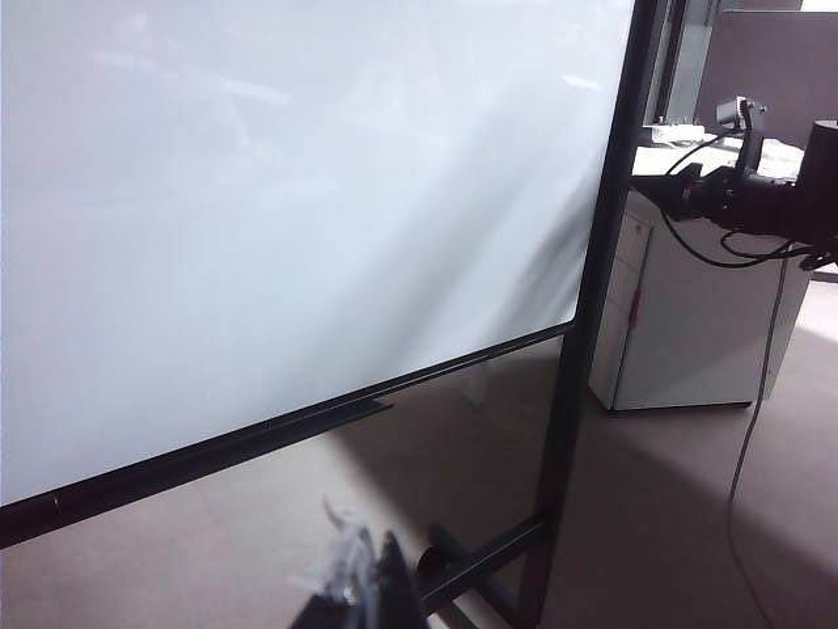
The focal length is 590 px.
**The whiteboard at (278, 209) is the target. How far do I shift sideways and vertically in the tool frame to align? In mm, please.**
left: 109mm and down: 67mm

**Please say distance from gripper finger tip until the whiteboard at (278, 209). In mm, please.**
roughly 388mm

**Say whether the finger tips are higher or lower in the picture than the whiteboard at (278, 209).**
lower

